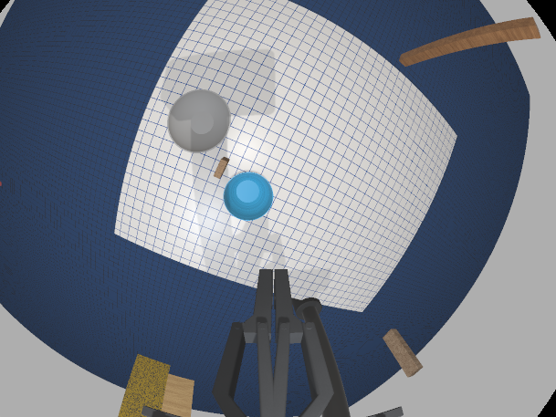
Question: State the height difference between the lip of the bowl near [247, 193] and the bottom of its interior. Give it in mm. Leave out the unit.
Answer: 53

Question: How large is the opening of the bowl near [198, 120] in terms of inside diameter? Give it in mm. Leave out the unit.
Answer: 131

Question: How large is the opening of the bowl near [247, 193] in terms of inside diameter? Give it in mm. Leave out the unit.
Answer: 104

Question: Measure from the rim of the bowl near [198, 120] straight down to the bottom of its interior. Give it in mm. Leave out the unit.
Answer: 43

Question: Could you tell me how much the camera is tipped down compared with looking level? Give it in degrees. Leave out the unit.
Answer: 70

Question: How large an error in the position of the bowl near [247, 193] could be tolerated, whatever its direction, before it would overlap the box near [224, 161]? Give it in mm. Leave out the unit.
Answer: 18

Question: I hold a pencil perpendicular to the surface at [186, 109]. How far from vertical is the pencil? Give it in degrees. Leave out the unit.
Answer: 41

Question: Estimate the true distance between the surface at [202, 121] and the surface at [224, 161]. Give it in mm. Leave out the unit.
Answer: 127

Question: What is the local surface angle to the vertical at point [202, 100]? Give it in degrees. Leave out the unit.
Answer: 47

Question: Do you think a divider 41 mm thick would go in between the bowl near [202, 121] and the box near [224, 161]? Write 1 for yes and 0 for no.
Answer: 0

